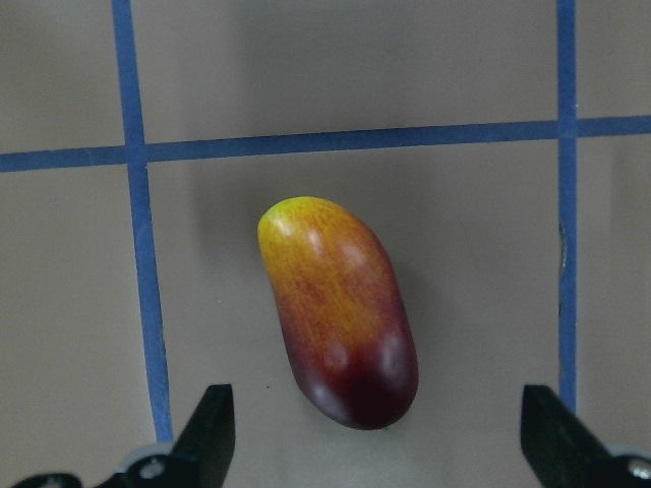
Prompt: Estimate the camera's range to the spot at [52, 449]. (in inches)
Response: I'd say 11.1 inches.

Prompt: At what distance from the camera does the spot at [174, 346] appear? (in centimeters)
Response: The depth is 27.5 centimeters.

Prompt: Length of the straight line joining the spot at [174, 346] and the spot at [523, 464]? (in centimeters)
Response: Straight line: 22.2 centimeters.

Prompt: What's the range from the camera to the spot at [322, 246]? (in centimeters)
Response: Roughly 21.5 centimeters from the viewpoint.

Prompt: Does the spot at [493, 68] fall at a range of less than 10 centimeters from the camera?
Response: no

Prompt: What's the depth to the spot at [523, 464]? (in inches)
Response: Approximately 11.4 inches.

